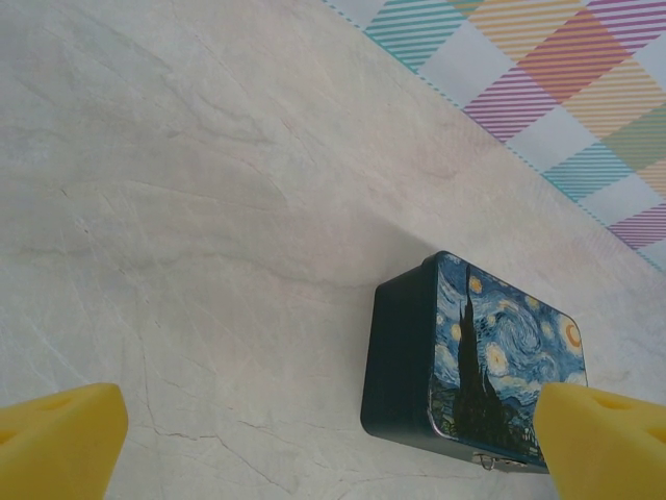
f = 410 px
**Along the tool's pointing axis, how far past the tip is the painted tin box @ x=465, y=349?**
0.149 m

**Sideways move to line up with the painted tin box, please.**
0.093 m to the right

